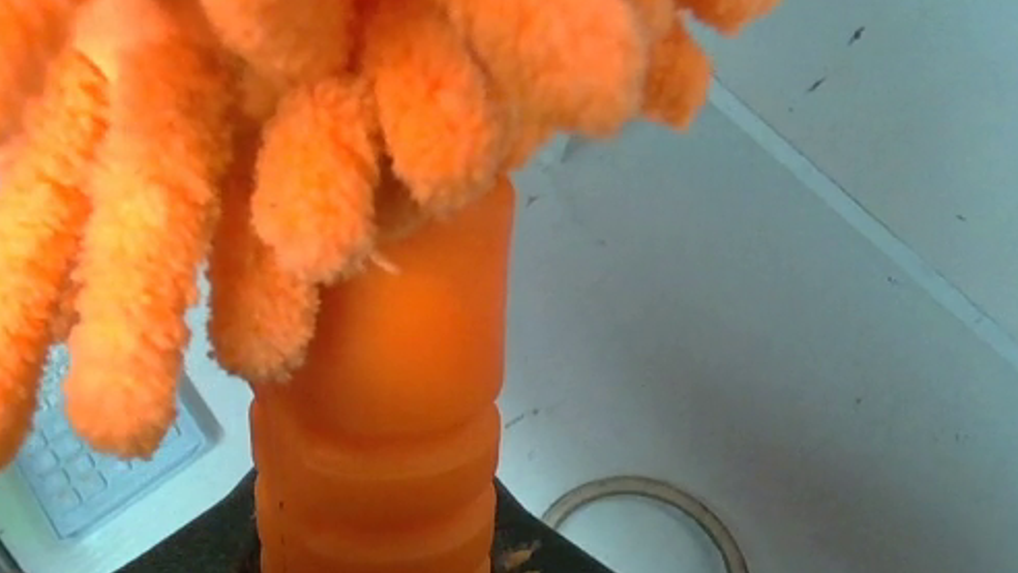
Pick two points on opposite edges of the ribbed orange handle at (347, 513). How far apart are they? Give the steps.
Actual size ≈ 2.4 cm
Edges: (260, 509), (491, 522)
Size in the image = √((491 − 260)² + (522 − 509)²) = 231 px
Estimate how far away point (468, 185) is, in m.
0.06
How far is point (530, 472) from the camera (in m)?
0.37
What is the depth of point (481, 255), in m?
0.07
